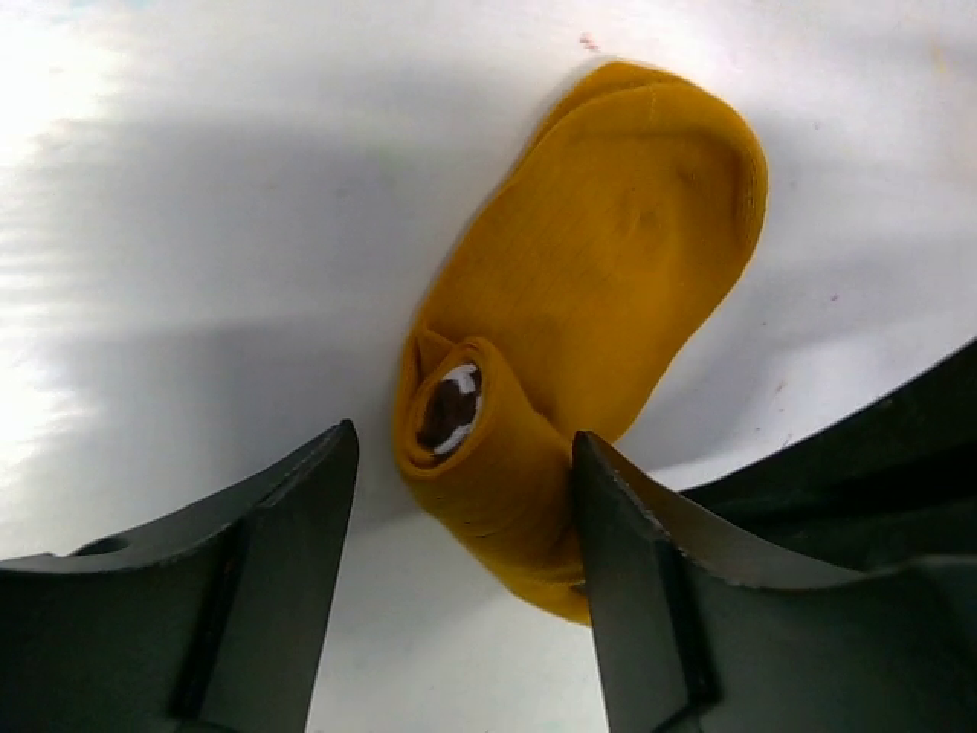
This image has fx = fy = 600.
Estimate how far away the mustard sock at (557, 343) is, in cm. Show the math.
True span: about 13.8 cm
Edge pixels: (468, 547), (676, 77)
Span in pixels = sqrt((676 - 468)^2 + (547 - 77)^2) = 514 px
Depth = focal length * true span / span in pixels = 600 * 13.8 / 514 = 16.1 cm
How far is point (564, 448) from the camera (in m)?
0.151
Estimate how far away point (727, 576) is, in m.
0.061
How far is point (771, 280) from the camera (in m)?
0.213
